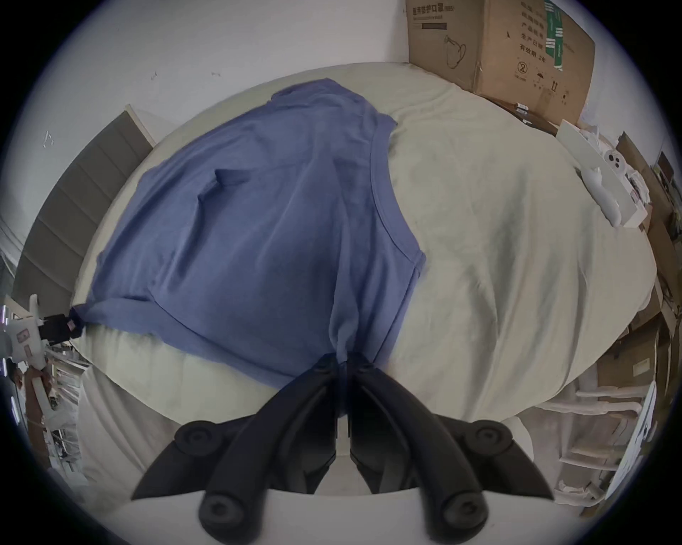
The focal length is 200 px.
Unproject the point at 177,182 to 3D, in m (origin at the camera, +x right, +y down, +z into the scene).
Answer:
(-0.283, -0.157, 0.250)

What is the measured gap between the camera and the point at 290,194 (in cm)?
17.9

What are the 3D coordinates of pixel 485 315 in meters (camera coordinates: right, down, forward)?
(0.096, 0.029, 0.110)

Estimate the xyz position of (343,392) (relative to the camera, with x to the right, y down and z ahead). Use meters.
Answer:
(0.001, 0.059, 0.087)

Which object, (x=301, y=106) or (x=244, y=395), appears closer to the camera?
(x=244, y=395)

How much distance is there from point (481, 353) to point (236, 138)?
41.4 cm

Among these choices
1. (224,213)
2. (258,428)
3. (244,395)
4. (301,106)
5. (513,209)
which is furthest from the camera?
(301,106)

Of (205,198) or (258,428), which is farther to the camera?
(205,198)

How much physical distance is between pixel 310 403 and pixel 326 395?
0.010 metres

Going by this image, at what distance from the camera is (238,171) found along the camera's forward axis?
0.218 m

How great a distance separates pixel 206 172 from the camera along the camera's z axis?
237 mm

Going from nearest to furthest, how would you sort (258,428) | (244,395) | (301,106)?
(258,428) < (244,395) < (301,106)

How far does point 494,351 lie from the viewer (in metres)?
0.099

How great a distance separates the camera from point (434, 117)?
0.228m

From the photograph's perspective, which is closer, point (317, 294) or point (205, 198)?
point (317, 294)

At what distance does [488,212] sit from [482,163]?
85mm

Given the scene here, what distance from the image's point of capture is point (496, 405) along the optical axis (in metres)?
0.085

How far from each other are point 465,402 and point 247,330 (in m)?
0.154

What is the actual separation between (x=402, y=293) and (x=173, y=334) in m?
0.200

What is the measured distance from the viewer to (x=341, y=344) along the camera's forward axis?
11.4cm

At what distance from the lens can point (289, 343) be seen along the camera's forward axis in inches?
4.92

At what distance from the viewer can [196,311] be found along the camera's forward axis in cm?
14.3

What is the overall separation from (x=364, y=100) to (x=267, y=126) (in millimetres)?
170
